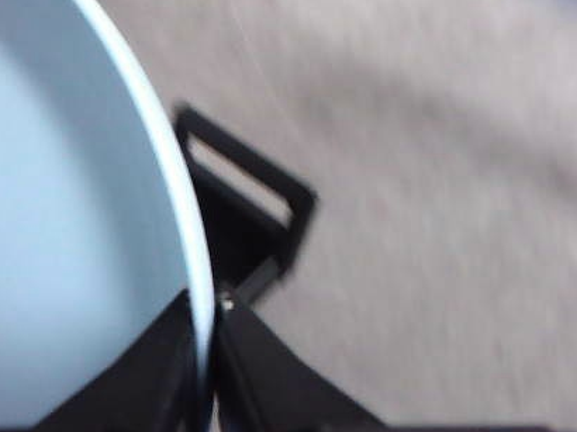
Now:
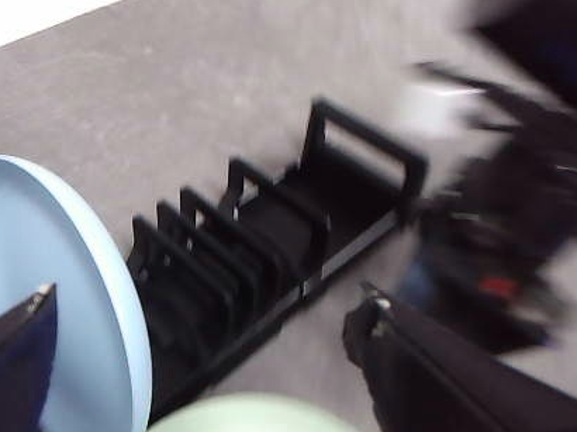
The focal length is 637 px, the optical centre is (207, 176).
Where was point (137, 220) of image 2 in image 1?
out of view
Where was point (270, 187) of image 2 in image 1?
hidden
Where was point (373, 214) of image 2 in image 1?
[248, 255]
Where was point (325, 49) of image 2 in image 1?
[189, 34]
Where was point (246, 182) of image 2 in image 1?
hidden
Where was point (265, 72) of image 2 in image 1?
hidden
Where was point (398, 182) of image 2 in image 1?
[282, 218]
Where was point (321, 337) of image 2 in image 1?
hidden
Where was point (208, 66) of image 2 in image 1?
hidden
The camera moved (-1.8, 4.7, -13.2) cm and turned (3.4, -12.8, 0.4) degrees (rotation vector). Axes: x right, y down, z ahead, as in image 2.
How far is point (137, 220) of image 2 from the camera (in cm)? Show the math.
Same point in image 1: out of view, so can't triangulate
Depth ≈ 47.9 cm
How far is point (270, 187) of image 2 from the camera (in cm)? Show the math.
Same point in image 1: hidden, so can't triangulate
Depth ≈ 50.0 cm
